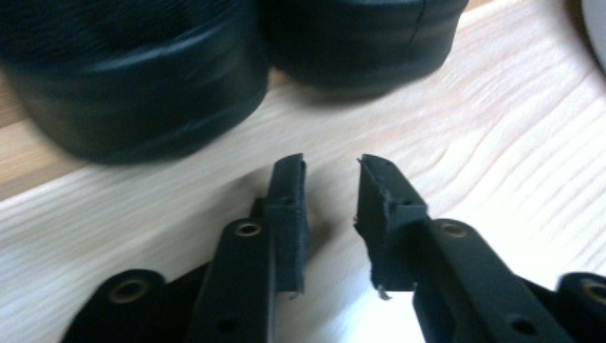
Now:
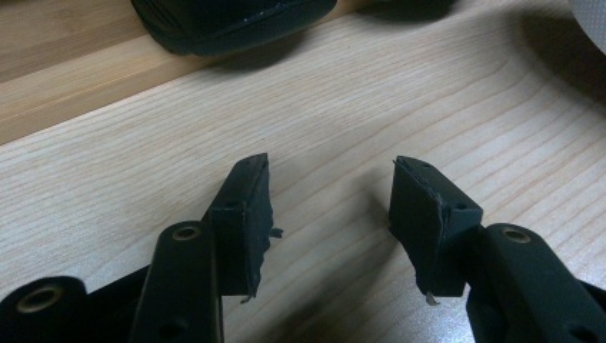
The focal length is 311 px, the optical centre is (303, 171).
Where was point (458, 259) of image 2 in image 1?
on the gripper
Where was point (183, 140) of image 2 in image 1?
[81, 259]
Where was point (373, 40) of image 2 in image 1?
[312, 121]
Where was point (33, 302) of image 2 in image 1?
on the gripper
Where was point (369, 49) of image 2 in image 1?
[306, 132]
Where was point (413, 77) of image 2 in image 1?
[351, 171]
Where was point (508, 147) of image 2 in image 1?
hidden
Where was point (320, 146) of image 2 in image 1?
hidden
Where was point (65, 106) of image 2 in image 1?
out of view
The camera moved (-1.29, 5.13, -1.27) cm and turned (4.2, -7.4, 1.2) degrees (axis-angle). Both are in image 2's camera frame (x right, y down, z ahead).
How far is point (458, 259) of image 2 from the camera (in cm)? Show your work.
Match in image 1: it moves with the camera, so can't triangulate
Depth by eye ≈ 7.2 cm
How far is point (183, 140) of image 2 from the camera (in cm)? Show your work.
Match in image 1: (81, 259)
Lens distortion: small
Corrected for the turn = (81, 259) rotated by (-4.2, 7.4, -1.2) degrees = (135, 280)
Disparity in y = 280 - 140 = 140 px
Pixels from centre = 280 - 171 = 109 px
Depth = (focal length * move down - pixels from centre * move ahead) / disparity = (311 * 5.13 - 109 * (-1.27)) / 140 = (1595.43 - (-138.43)) / 140 = 1733.86 / 140 = 12.4 cm
